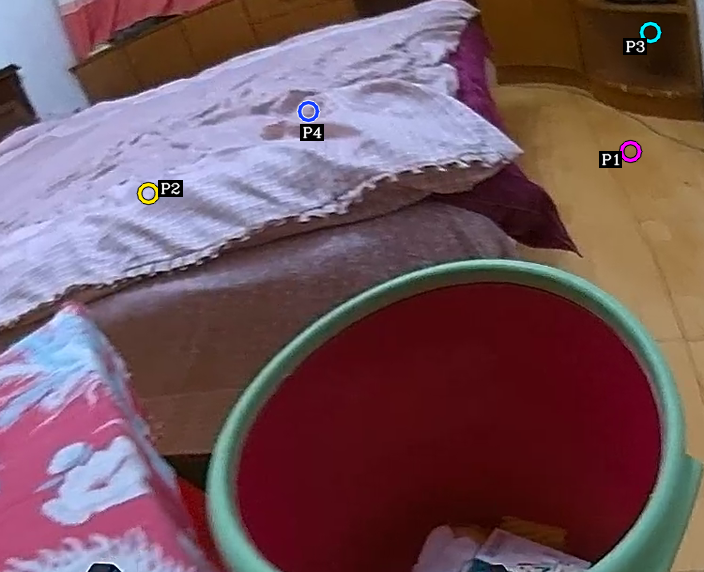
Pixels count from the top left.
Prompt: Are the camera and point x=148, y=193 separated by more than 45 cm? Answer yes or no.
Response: yes

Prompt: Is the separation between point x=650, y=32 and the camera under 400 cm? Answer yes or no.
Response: yes

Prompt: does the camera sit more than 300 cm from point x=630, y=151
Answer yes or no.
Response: no

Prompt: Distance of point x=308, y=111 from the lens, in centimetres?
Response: 87 cm

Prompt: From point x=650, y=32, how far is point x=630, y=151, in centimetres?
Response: 69 cm

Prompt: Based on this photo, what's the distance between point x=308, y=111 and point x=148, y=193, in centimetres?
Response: 27 cm

